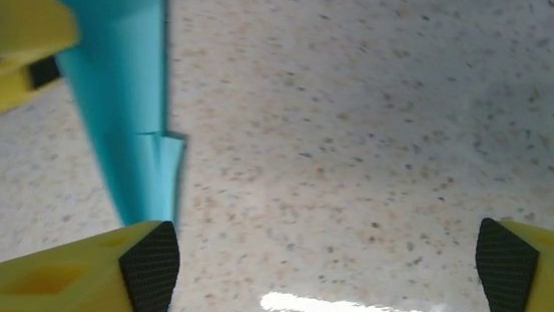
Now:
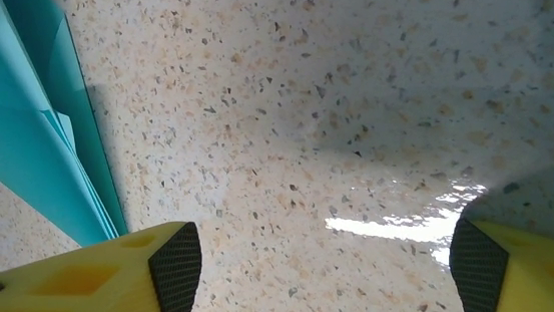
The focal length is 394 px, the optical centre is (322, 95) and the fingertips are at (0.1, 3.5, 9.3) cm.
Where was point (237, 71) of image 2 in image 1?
[341, 126]
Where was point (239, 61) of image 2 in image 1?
[345, 118]
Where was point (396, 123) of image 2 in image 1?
[477, 178]
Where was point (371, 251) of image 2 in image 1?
[440, 282]
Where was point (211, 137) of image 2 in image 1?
[301, 178]
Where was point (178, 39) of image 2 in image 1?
[288, 95]
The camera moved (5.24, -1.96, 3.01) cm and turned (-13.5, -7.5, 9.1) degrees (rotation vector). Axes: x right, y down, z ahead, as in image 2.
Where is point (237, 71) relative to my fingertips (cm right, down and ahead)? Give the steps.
Same point in image 1: (341, 126)
Lens distortion: small
Corrected for the turn = (341, 126) rotated by (13.5, 7.5, -9.1) degrees = (391, 25)
Shift in x = 391 − 237 = 154 px
Pixels from centre = 391 − 322 = 69 px
Depth = (focal length × move right − pixels from centre × move ahead) ÷ shift = (394 × 5.24 − 69 × 3.01) ÷ 154 = (2064.56 − 207.69) ÷ 154 = 1856.87 ÷ 154 = 12.1 cm
Right of the camera = (x − centre x) × depth ÷ focal length = (237 − 322) × 12.1 ÷ 394 = -2.6 cm
Down from the camera = (y − centre y) × depth ÷ focal length = (71 − 95) × 12.1 ÷ 394 = -0.7 cm
From the fingertips = (right, down, depth) − fingertips = (-2.6, -0.7, 12.1) − (0.1, 3.5, 9.3) = (-2.7, -4.2, 2.8) cm
Between the fingers? no
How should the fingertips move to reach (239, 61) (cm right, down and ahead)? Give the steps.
Same point in image 1: (345, 118)
Lens distortion: small
Corrected for the turn = (345, 118) rotated by (13.5, 7.5, -9.1) degrees = (394, 16)
Shift in x = 394 − 239 = 155 px
Pixels from centre = 394 − 322 = 72 px
Depth = (focal length × move right − pixels from centre × move ahead) ÷ shift = (394 × 5.24 − 72 × 3.01) ÷ 155 = (2064.56 − 216.72) ÷ 155 = 1847.84 ÷ 155 = 11.9 cm
Right of the camera = (x − centre x) × depth ÷ focal length = (239 − 322) × 11.9 ÷ 394 = -2.5 cm
Down from the camera = (y − centre y) × depth ÷ focal length = (61 − 95) × 11.9 ÷ 394 = -1.0 cm
From the fingertips = (right, down, depth) − fingertips = (-2.5, -1.0, 11.9) − (0.1, 3.5, 9.3) = (-2.6, -4.5, 2.6) cm
Between the fingers? no
